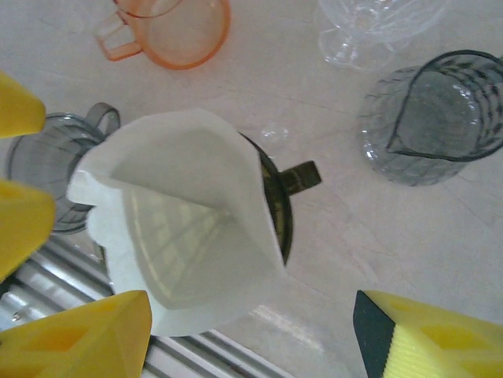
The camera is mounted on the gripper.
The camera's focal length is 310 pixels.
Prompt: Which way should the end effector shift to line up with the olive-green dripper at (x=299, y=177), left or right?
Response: Right.

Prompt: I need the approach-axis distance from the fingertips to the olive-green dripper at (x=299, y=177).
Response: ~7.9 centimeters.

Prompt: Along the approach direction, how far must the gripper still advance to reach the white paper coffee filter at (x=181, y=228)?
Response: ~9.3 centimeters.

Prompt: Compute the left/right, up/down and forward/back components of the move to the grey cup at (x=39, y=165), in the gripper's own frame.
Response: Left: 20.0 centimeters, then down: 3.5 centimeters, then forward: 20.2 centimeters.

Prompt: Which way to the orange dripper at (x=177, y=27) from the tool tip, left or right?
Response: Left.

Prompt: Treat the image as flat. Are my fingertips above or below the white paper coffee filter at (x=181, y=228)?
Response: Below.

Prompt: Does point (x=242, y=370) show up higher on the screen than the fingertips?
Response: No.

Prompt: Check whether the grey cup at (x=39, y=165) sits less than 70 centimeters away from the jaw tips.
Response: Yes.

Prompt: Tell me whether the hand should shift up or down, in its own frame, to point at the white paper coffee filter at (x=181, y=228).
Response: Down.

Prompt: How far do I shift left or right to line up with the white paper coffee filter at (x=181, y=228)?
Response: Left: 4.3 centimeters.

